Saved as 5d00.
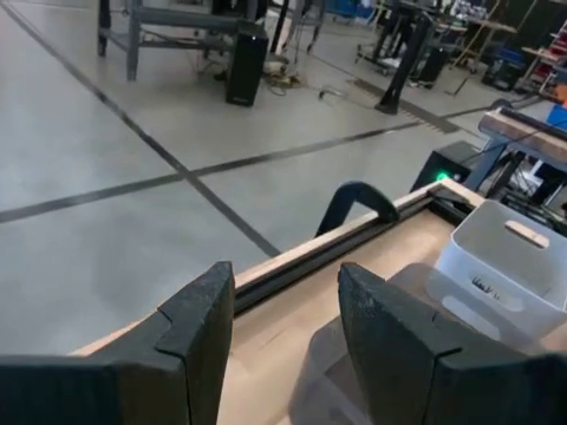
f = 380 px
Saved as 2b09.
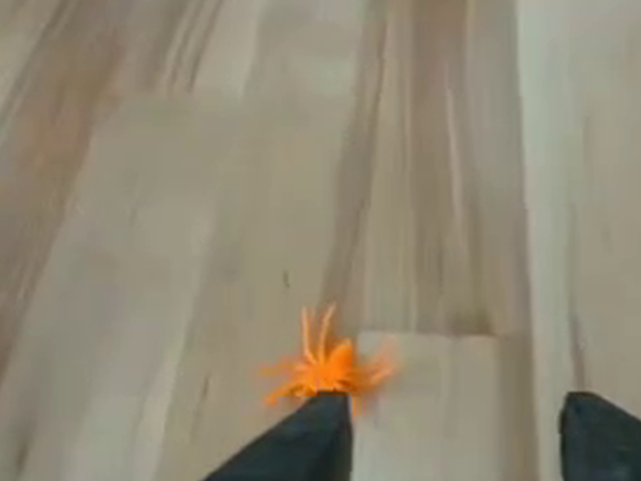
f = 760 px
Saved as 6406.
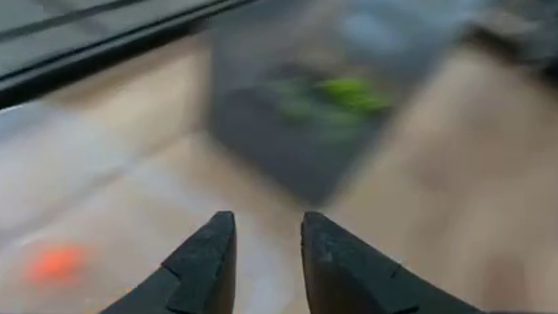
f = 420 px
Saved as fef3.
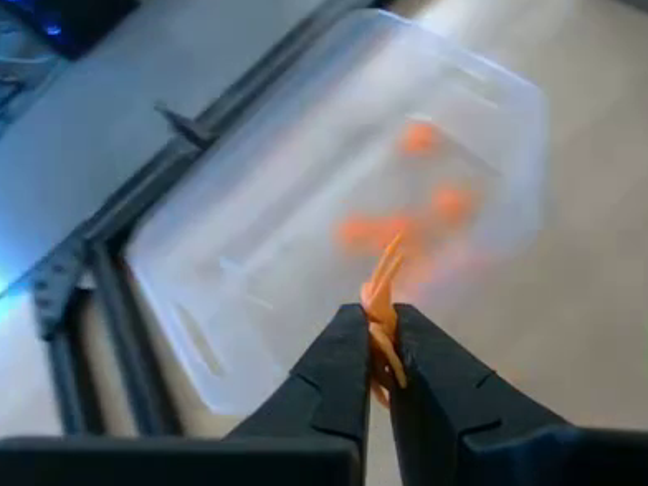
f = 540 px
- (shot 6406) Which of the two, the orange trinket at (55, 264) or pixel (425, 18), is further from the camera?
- Pixel (425, 18)
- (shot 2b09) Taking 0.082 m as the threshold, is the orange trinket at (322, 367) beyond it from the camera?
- Yep
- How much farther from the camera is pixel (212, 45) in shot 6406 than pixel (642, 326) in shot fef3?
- 0.18 m
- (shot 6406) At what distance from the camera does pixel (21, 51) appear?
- 1.73 m
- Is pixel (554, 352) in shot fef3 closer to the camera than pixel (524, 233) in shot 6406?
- Yep
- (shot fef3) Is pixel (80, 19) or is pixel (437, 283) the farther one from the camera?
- Pixel (80, 19)
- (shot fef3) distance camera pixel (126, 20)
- 2.69 m
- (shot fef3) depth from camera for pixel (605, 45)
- 0.31 m
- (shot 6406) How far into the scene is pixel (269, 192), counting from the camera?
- 0.30 m
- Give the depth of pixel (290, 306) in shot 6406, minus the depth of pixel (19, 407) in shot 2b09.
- 0.05 m
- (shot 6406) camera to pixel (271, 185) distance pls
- 0.31 m
